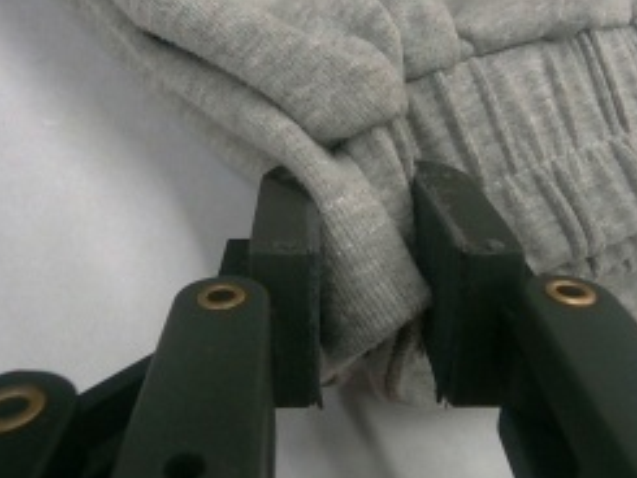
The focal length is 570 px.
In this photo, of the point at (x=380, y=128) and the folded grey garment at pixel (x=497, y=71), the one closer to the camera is the point at (x=380, y=128).
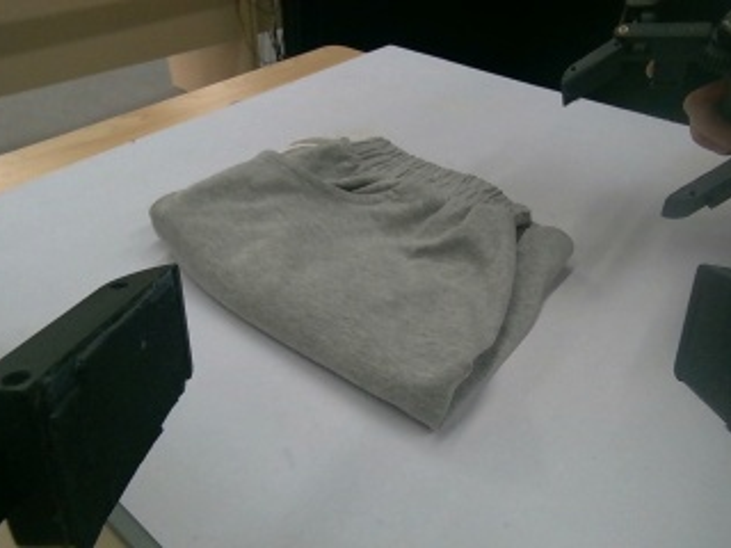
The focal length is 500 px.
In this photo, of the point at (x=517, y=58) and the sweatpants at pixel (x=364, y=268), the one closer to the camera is the sweatpants at pixel (x=364, y=268).
